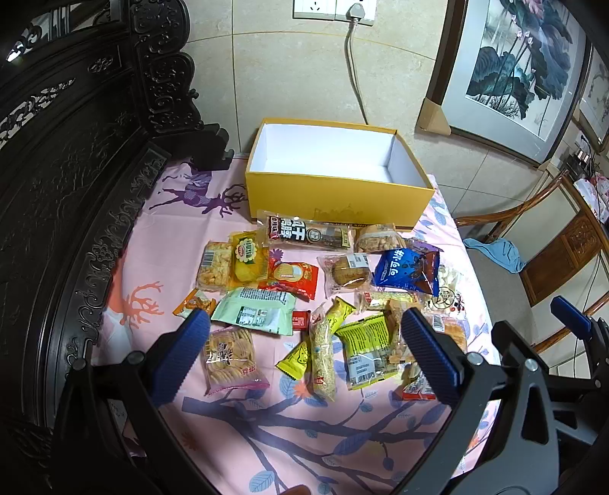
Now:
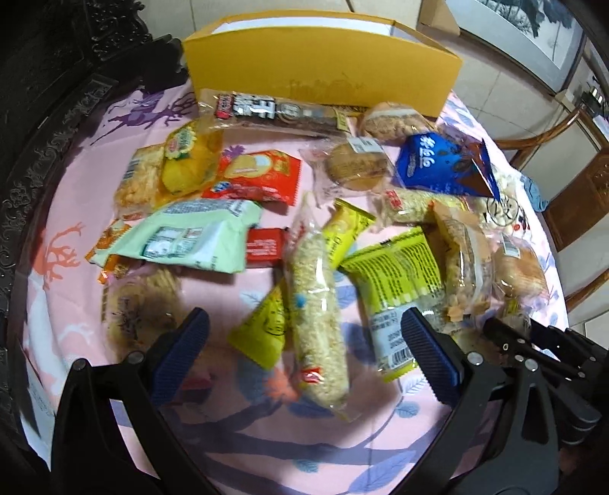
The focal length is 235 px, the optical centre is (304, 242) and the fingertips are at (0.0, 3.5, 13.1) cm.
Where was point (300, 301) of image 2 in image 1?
[317, 349]
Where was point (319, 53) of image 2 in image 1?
[335, 194]
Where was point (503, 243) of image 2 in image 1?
[433, 323]
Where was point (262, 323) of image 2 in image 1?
[296, 358]
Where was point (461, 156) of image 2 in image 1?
[415, 269]
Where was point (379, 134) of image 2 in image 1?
[367, 249]
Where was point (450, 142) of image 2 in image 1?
[415, 252]
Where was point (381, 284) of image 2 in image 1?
[354, 343]
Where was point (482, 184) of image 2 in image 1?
[426, 286]
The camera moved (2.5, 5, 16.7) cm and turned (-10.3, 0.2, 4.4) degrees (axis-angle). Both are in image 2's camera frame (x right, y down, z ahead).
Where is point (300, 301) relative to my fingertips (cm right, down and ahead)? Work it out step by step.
Same point in image 1: (317, 349)
Lens distortion: too large to triangulate
Estimated depth ≈ 12.5 cm
Right of the camera = (x - centre x) × depth / focal length = (300 - 304) × 12.5 / 235 = -0.2 cm
Down from the camera = (y - centre y) × depth / focal length = (301 - 242) × 12.5 / 235 = 3.1 cm
Offset = (right, down, depth) - fingertips = (-0.2, 3.1, 12.5) - (0.0, 3.5, 13.1) = (-0.2, -0.4, -0.6) cm
Would the fingertips close on that exact spot? yes
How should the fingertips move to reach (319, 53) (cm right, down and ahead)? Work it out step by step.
Same point in image 1: (335, 194)
Lens distortion: too large to triangulate
Estimated depth ≈ 18.5 cm
Right of the camera ≈ 1.6 cm
Down from the camera ≈ -19.6 cm
Offset = (right, down, depth) - fingertips = (1.6, -19.6, 18.5) - (0.0, 3.5, 13.1) = (1.6, -23.1, 5.4) cm
Would the fingertips close on that exact spot? no
